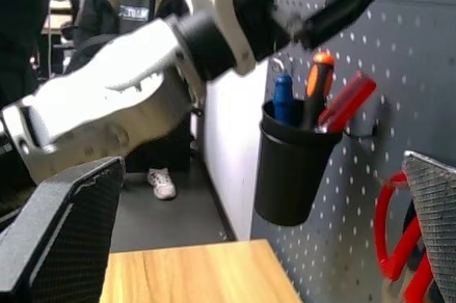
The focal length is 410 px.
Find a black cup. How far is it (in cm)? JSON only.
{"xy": [295, 146], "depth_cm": 38.5}
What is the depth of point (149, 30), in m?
0.249
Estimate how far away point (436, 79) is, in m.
0.312
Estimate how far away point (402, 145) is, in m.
0.356
